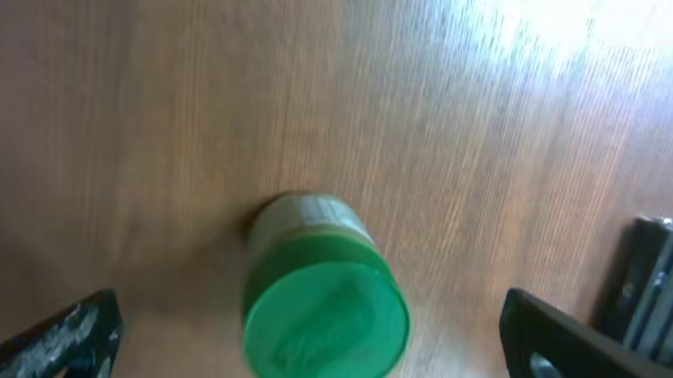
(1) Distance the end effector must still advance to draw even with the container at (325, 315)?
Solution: 31 mm.
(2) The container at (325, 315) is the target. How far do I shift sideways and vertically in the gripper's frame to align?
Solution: 4 mm right; 34 mm down.
